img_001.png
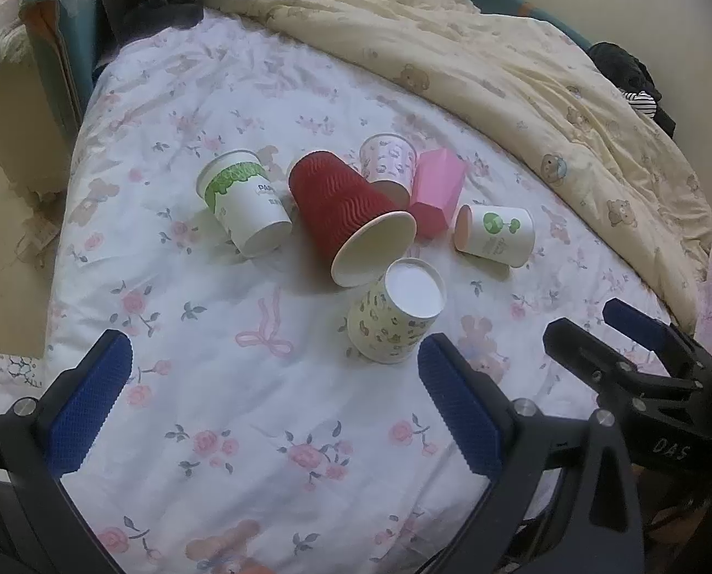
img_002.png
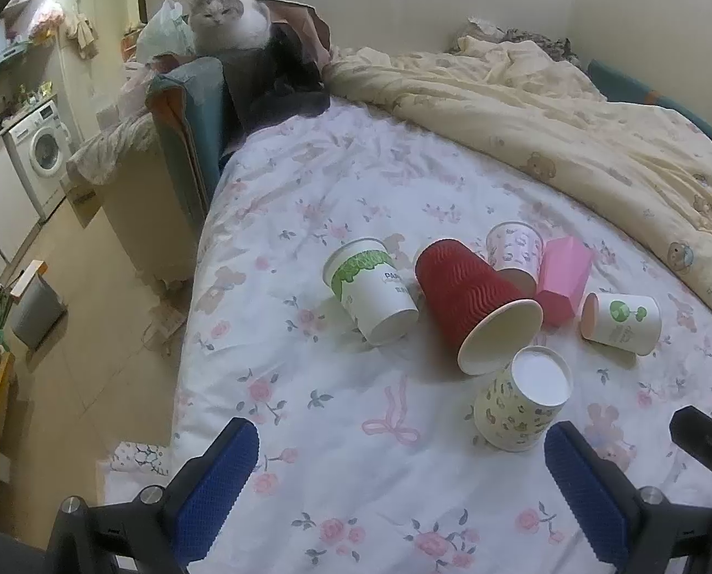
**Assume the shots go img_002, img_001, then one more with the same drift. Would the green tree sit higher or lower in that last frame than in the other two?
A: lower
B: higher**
B

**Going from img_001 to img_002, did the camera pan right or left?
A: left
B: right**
A

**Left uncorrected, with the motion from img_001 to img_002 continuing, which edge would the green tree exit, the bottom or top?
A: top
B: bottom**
B

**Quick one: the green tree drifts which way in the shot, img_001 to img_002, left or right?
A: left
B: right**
B

